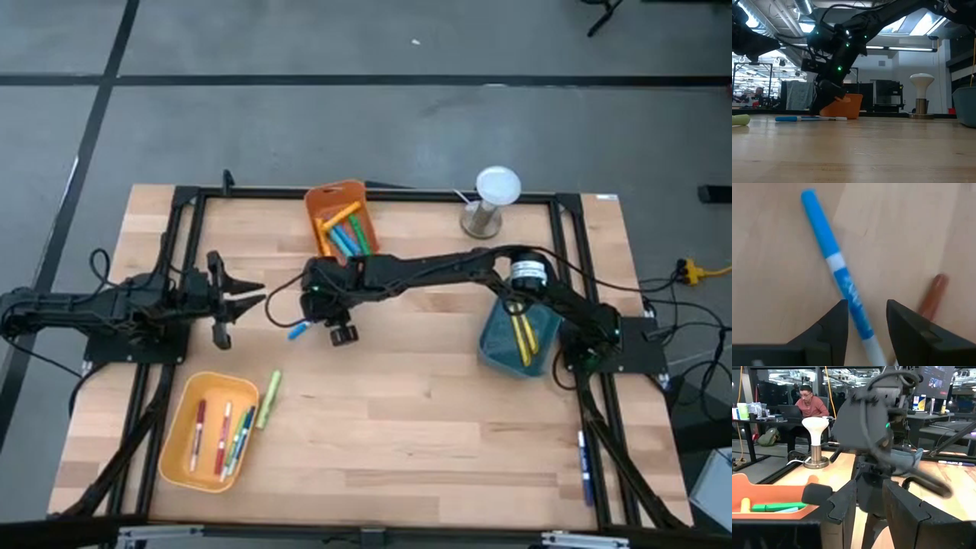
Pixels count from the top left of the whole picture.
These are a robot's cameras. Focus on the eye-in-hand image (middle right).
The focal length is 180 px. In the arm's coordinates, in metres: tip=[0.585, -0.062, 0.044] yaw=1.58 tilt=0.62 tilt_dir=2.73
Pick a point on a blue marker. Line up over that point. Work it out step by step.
Blue marker: at (837, 269)
Where the gripper would land: (861, 310)
Offset right in the picture ≈ -0.017 m
Offset up in the picture ≈ 0.026 m
Picture right, in the arm's axes = (cos(yaw), sin(yaw)) = (cos(1.58), sin(1.58)) = (-0.009, 1.000)
Picture up, in the arm's axes = (-sin(yaw), cos(yaw)) = (-1.000, -0.009)
Move = offset right × picture right + offset up × picture up = -0.017 × (-0.009, 1.000) + 0.026 × (-1.000, -0.009) = (-0.026, -0.017) m
Target = tip + move = (0.585, -0.062) + (-0.026, -0.017) = (0.559, -0.079) m
Distance to move = √((-0.026)² + (-0.017)²) = 0.031 m
Lined up to begin with (within 0.02 m)? 0.031 ≥ 0.02, so no
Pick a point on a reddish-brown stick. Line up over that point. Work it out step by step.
Reddish-brown stick: at (933, 296)
Where the gripper would land: (861, 310)
Offset right in the picture ≈ 0.058 m
Offset up in the picture ≈ 0.010 m
Picture right, in the arm's axes = (cos(yaw), sin(yaw)) = (cos(1.58), sin(1.58)) = (-0.009, 1.000)
Picture up, in the arm's axes = (-sin(yaw), cos(yaw)) = (-1.000, -0.009)
Move = offset right × picture right + offset up × picture up = 0.058 × (-0.009, 1.000) + 0.010 × (-1.000, -0.009) = (-0.011, 0.058) m
Target = tip + move = (0.585, -0.062) + (-0.011, 0.058) = (0.574, -0.004) m
Distance to move = √((-0.011)² + 0.058²) = 0.059 m
Lined up to begin with (within 0.02 m)? 0.059 ≥ 0.02, so no
